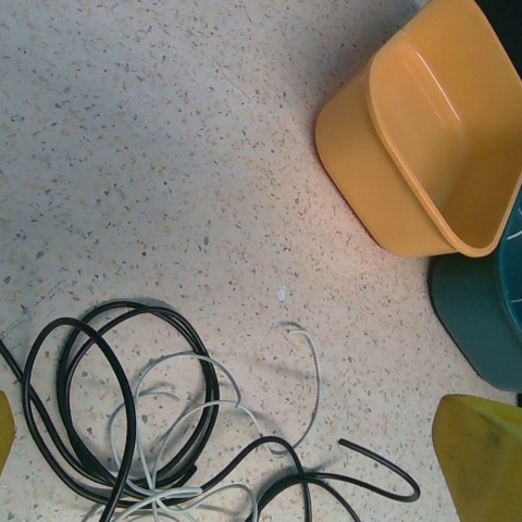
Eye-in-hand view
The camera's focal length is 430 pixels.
Quick one: lateral offset from the jaws to the teal tub near (506, 325), in m?
0.208 right
How much approach distance remains between the fingertips and the teal tub near (506, 325), in m? Digits only.
0.188
Do I correct left or right to get aligned with the orange bin near (426, 136)?
right
